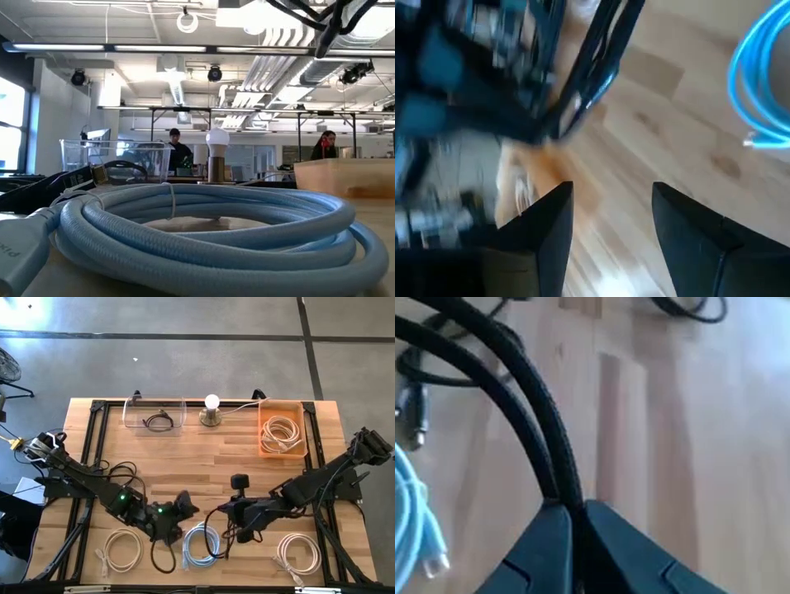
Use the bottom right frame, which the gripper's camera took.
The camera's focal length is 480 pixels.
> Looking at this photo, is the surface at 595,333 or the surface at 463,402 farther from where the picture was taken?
The surface at 595,333
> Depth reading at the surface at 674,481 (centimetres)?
39.7 cm
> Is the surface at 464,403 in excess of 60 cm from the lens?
No
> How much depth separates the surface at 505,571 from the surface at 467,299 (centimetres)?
33.0 cm
